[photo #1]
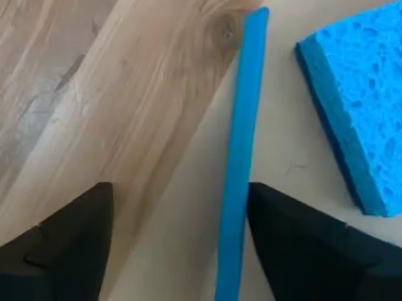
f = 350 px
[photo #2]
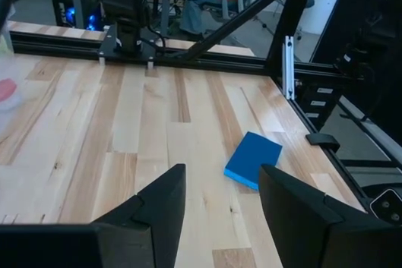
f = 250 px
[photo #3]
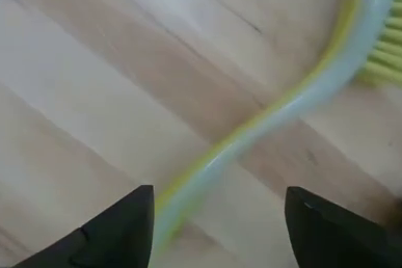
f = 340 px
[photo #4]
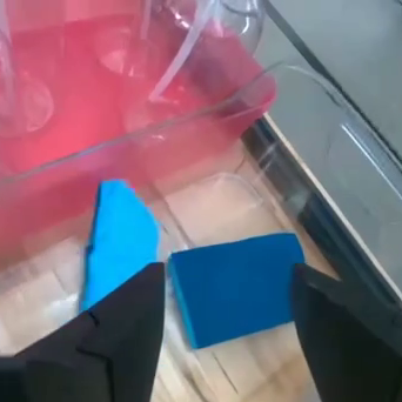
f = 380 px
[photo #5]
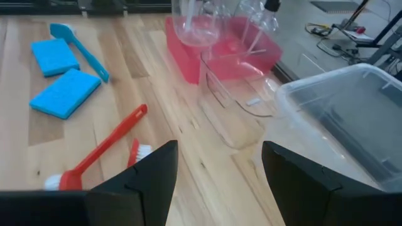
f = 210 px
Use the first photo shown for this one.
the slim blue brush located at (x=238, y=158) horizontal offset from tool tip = Right by 1.6 centimetres
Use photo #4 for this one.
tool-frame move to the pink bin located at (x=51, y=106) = Left by 11.8 centimetres, then up by 3.1 centimetres, then forward by 20.1 centimetres
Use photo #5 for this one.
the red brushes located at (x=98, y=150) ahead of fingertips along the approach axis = 17.0 centimetres
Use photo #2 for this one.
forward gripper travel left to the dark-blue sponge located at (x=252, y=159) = 23.7 centimetres
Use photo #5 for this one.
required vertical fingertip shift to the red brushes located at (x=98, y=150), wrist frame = Down by 10.3 centimetres
